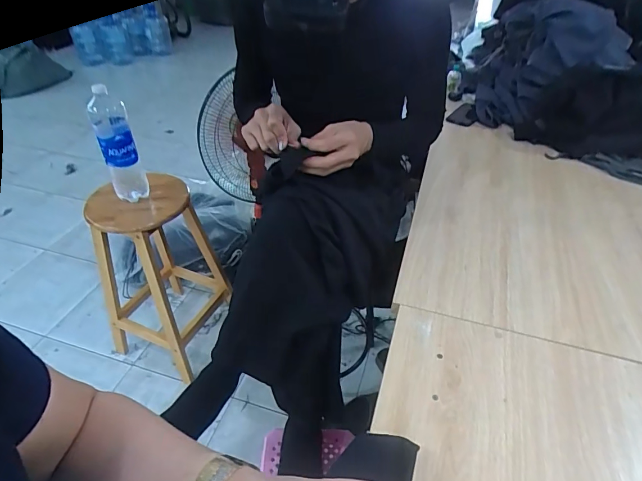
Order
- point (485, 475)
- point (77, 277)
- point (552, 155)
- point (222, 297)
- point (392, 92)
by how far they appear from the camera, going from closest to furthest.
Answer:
point (485, 475)
point (392, 92)
point (552, 155)
point (222, 297)
point (77, 277)

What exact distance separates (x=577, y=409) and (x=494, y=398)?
0.101m

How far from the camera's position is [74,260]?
5.665ft

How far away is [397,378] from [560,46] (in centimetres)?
95.9

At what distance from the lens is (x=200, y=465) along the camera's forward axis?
0.290m

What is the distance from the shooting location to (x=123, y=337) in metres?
1.446

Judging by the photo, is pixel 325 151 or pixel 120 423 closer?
pixel 120 423

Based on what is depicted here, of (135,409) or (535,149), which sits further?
(535,149)

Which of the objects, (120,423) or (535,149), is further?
(535,149)

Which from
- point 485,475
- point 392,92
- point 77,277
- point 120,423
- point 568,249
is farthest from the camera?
point 77,277

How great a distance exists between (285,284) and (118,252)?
1.052 metres

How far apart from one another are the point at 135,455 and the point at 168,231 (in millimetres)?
1346

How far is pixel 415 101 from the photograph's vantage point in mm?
970

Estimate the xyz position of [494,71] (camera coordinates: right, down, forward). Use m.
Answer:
(0.510, -0.497, 1.188)

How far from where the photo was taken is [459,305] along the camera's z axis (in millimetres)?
655

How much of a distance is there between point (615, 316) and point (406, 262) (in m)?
0.327

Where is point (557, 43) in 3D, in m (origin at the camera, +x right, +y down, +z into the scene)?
(0.594, -0.494, 1.012)

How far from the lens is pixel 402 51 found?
0.714 meters

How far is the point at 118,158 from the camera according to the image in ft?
3.311

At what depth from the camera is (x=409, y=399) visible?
1.727ft

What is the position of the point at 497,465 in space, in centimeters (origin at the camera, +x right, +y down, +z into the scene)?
(20.4, 25.9, 46.5)

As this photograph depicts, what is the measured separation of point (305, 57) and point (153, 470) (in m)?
0.653

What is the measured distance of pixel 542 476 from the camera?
18.00 inches
